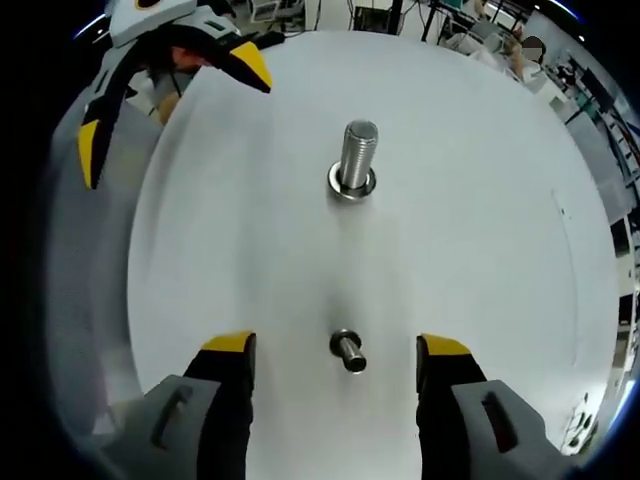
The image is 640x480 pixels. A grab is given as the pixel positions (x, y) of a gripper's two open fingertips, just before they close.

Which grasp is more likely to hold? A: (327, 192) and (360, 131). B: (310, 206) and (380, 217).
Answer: A

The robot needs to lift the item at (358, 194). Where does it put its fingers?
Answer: [[324, 159], [385, 171]]

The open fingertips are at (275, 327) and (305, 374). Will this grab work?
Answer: No

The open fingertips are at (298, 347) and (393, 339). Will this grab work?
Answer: Yes

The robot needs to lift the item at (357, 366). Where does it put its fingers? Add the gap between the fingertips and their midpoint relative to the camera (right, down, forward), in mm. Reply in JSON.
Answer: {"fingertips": [[353, 322], [354, 374]], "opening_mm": 31, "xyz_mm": [15, 58, 107]}

